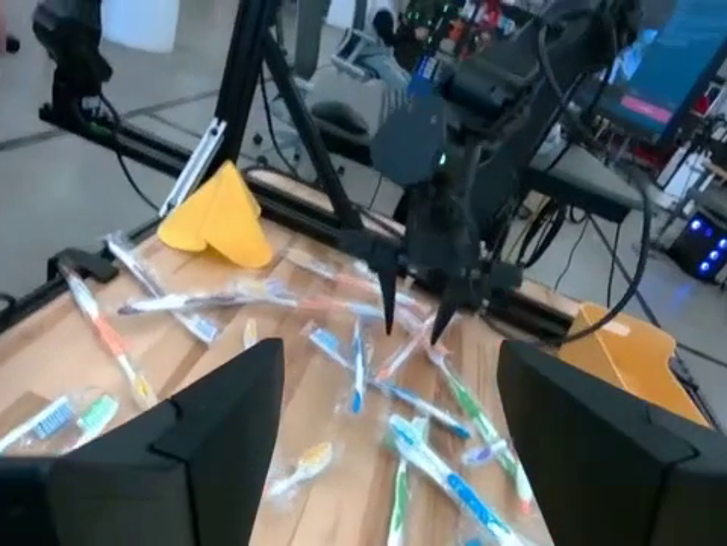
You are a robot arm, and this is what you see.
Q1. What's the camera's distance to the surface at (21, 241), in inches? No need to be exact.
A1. Its depth is about 69 inches.

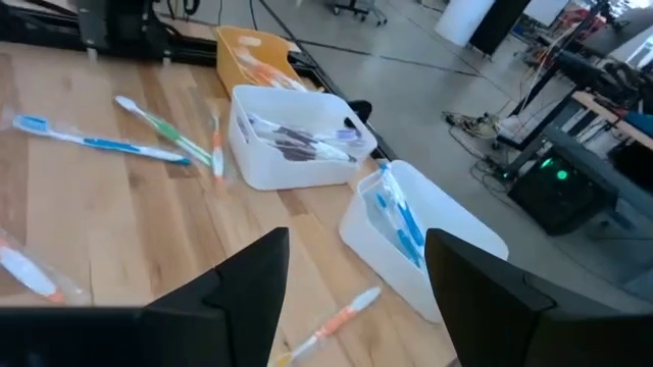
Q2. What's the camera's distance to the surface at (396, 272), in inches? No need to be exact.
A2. Its depth is about 16 inches.

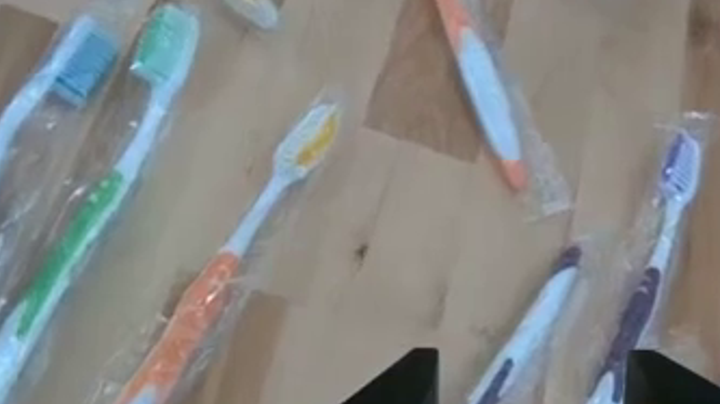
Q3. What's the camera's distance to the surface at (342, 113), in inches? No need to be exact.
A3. Its depth is about 11 inches.

